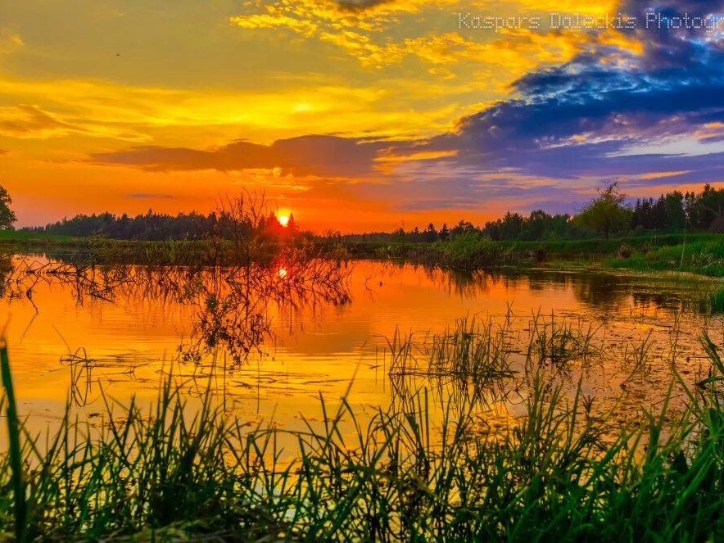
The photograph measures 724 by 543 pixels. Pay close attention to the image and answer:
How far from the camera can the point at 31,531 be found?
8.81ft

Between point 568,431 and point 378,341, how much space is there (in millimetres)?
7003

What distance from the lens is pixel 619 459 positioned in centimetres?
462

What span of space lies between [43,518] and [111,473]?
592 mm

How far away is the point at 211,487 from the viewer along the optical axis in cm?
318

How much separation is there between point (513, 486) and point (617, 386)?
4.19 metres

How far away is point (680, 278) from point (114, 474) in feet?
80.9

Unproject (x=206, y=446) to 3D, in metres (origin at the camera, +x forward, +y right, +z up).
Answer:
(3.72, -0.95, -1.07)

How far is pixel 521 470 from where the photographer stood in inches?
142

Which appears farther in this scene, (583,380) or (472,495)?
(583,380)

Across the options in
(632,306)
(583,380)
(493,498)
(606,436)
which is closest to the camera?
(493,498)

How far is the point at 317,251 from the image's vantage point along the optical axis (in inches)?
1048

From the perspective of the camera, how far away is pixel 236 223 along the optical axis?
2241 centimetres

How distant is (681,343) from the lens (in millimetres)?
10188

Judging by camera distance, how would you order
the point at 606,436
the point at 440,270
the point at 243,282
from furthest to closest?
the point at 440,270 → the point at 243,282 → the point at 606,436

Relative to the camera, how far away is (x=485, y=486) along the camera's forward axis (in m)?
4.07

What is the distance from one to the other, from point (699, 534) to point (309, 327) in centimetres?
964

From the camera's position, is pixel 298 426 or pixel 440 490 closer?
pixel 440 490

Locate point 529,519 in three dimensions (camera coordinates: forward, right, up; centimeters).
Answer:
(317, 89, -131)

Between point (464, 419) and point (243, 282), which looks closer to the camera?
point (464, 419)

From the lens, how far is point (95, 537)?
2543 millimetres

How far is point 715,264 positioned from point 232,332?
2402cm

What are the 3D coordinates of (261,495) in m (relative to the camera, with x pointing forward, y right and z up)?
(3.30, -0.55, -1.22)
